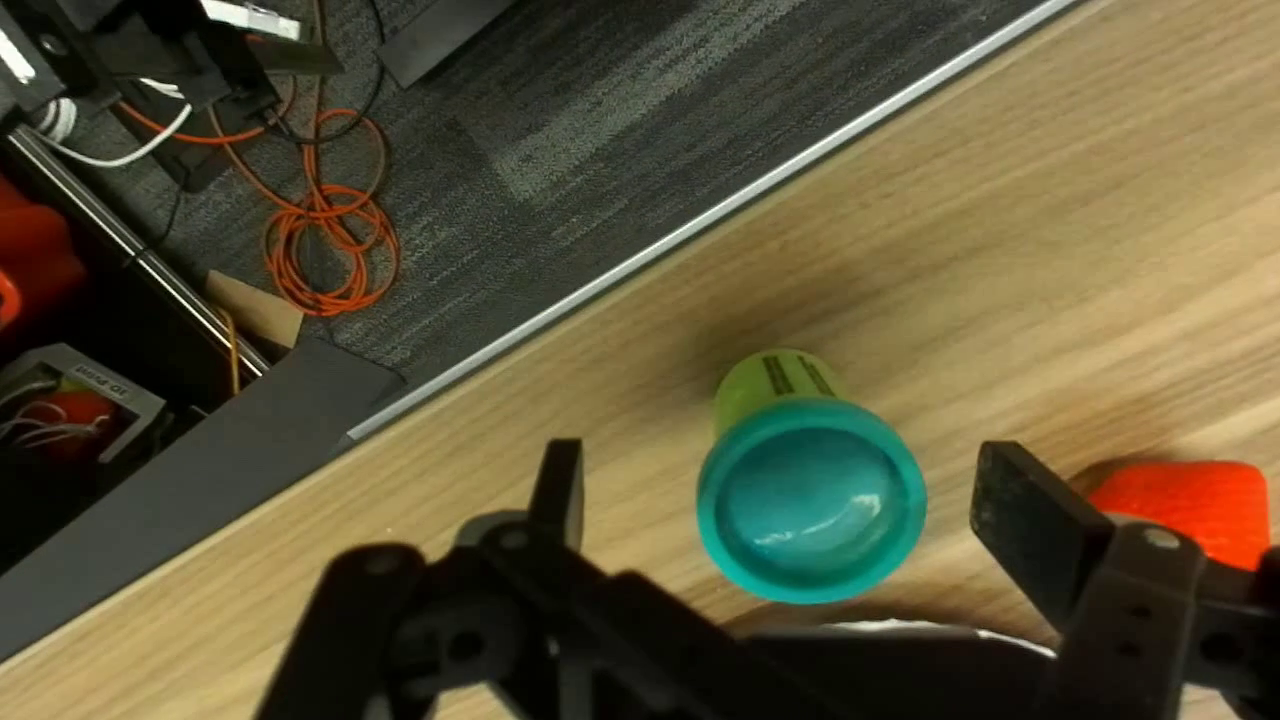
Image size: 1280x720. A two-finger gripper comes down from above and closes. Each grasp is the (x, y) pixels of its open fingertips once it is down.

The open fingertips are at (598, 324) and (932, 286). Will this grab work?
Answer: No

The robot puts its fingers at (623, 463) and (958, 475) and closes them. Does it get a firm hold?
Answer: Yes

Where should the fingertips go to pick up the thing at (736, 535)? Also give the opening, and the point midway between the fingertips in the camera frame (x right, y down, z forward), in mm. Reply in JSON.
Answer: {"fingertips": [[657, 485], [933, 411]], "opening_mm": 74, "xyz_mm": [38, 22, 191]}

